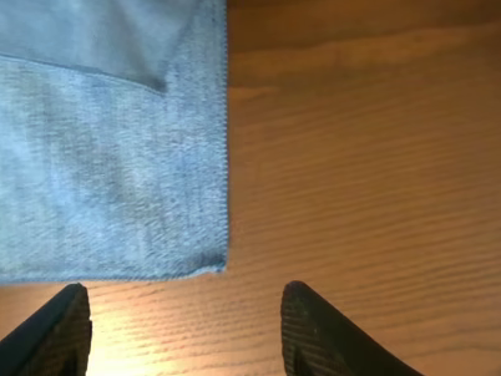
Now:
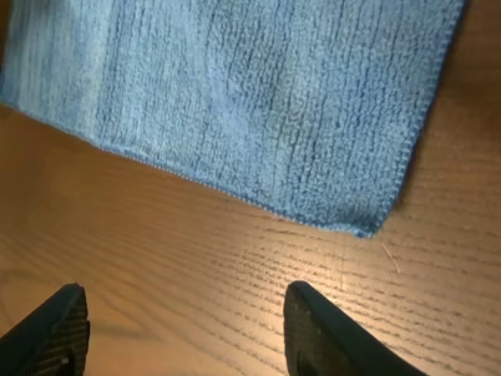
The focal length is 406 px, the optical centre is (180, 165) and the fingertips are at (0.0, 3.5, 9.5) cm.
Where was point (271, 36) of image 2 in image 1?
[103, 145]
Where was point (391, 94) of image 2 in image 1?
[203, 170]
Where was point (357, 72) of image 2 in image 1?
[176, 161]
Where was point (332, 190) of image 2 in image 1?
[184, 247]
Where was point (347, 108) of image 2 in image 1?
[176, 187]
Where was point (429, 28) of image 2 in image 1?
[212, 126]
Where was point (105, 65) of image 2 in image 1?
out of view
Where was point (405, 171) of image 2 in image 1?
[227, 218]
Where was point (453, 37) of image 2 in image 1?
[227, 131]
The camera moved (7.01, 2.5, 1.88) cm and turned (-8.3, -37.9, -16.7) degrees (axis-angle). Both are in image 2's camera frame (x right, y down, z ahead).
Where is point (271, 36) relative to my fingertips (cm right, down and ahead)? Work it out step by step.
Match in image 1: (103, 145)
Lens distortion: small
Without the rotation = (103, 145) rotated by (8.3, 37.9, 16.7) degrees = (407, 98)
Parallax in x = 407 - 271 = 136 px
Pixels from centre = 407 - 180 = 227 px
Depth = (focal length * move right - pixels from centre * move ahead) / parallax = (406 * 7.01 - 227 * 1.88) / 136 = (2846.06 - 426.76) / 136 = 2419.3 / 136 = 17.8 cm
Right of the camera = (x - centre x) * depth / focal length = (271 - 180) * 17.8 / 406 = 4.0 cm
Down from the camera = (y - centre y) * depth / focal length = (36 - 165) * 17.8 / 406 = -5.7 cm
Offset = (right, down, depth) - fingertips = (4.0, -5.7, 17.8) - (0.0, 3.5, 9.5) = (4.0, -9.2, 8.3) cm
Between the fingers? no
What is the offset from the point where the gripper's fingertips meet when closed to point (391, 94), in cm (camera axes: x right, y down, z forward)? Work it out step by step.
Match in image 1: (203, 170)
Lens distortion: small
Without the rotation = (203, 170) rotated by (8.3, 37.9, 16.7) degrees = (539, 159)
Parallax in x = 539 - 391 = 148 px
Pixels from centre = 539 - 180 = 359 px
Depth = (focal length * move right - pixels from centre * move ahead) / parallax = (406 * 7.01 - 359 * 1.88) / 148 = (2846.06 - 674.92) / 148 = 2171.14 / 148 = 14.7 cm
Right of the camera = (x - centre x) * depth / focal length = (391 - 180) * 14.7 / 406 = 7.6 cm
Down from the camera = (y - centre y) * depth / focal length = (94 - 165) * 14.7 / 406 = -2.6 cm
Offset = (right, down, depth) - fingertips = (7.6, -2.6, 14.7) - (0.0, 3.5, 9.5) = (7.6, -6.1, 5.2) cm
Between the fingers? no
